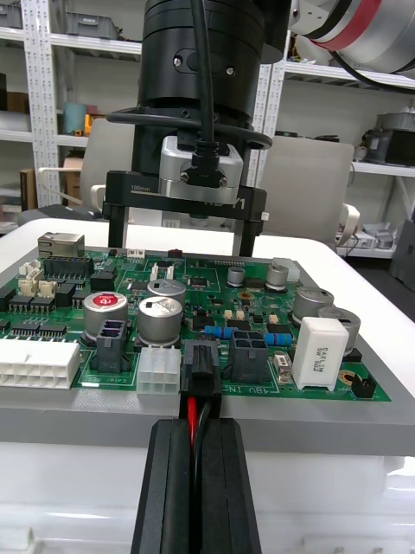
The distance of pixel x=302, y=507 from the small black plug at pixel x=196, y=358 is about 2.8 inches.
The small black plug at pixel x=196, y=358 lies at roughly 4.7 inches from the camera.
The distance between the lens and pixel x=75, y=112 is 94.7 inches.
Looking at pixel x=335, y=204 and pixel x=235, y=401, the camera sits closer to pixel x=235, y=401.
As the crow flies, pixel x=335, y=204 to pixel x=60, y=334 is 73.9 inches.
